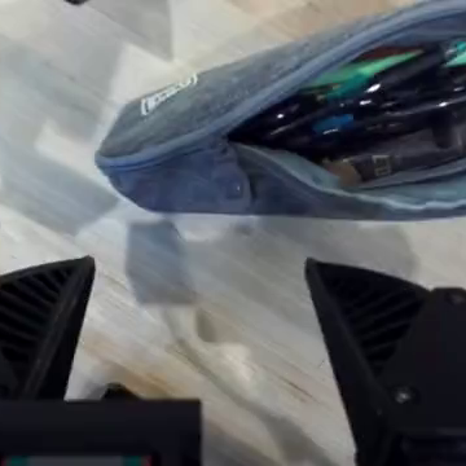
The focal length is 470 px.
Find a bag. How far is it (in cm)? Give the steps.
Pixel: (317, 123)
Opposite edges: (312, 35), (312, 216)
Apparent span = 216 - 35 = 181 px
Real span ≈ 9.9 cm
Depth = focal length * real span / apparent span = 470 * 9.9 / 181 = 25.7 cm
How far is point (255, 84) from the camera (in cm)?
22.2
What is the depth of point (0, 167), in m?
0.343
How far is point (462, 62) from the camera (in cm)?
24.4
